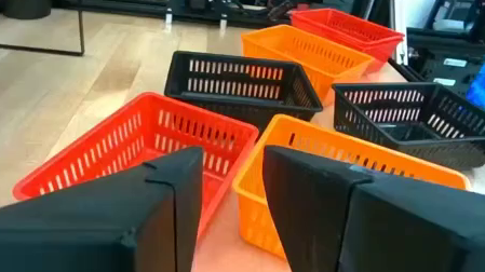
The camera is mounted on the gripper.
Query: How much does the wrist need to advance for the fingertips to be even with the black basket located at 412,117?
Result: 32.4 cm
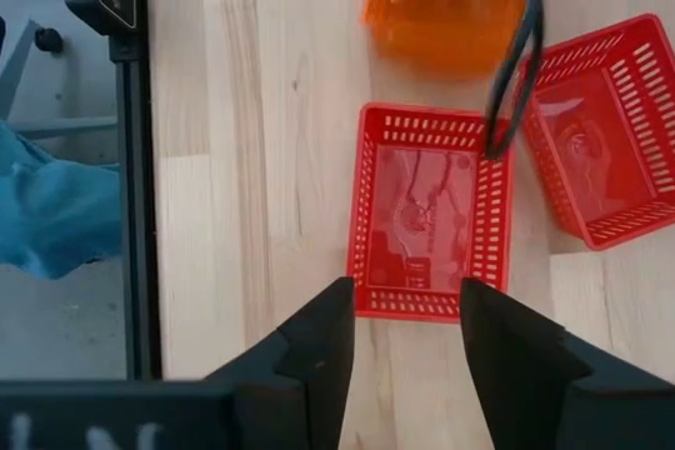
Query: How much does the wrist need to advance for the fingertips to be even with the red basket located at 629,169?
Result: 24.9 cm
